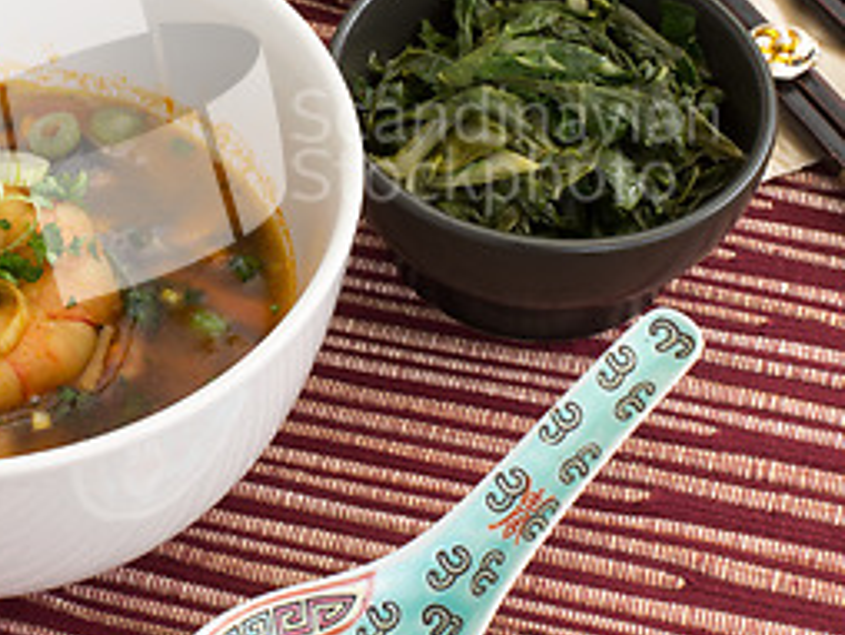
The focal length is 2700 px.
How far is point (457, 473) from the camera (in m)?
0.555
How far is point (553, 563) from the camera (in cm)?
54.2
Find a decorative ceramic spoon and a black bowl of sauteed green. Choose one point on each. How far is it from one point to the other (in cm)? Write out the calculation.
Decorative ceramic spoon: pixel (394, 616), depth ≈ 52.2 cm
Black bowl of sauteed green: pixel (550, 127), depth ≈ 57.1 cm
Offset in the image plane ≈ 10.1 cm
Depth offset = 57.1 - 52.2 = 4.9 cm
Distance = sqrt(offset in the image plane^2 + depth offset^2) = sqrt(10.1^2 + 4.9^2) = 11.2 cm
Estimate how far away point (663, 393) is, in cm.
55.6
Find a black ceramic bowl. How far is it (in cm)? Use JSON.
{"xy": [530, 260], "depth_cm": 53.8}
